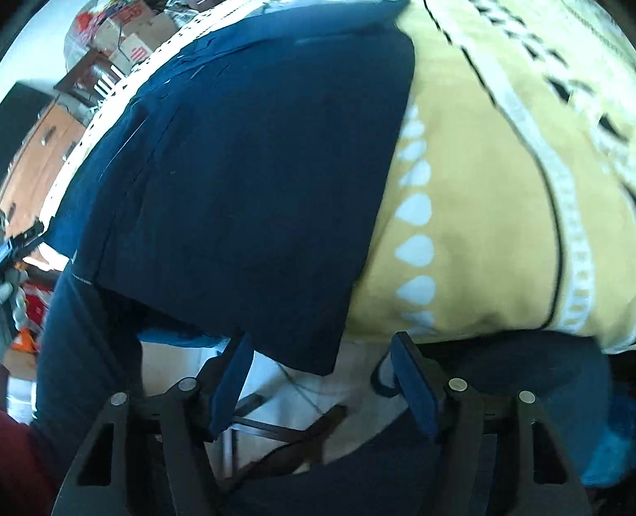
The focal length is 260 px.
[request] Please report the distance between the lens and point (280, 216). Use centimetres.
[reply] 12.7
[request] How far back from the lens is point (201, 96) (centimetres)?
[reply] 22.0
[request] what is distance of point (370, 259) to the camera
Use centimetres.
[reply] 11.2
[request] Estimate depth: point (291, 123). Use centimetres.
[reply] 15.0
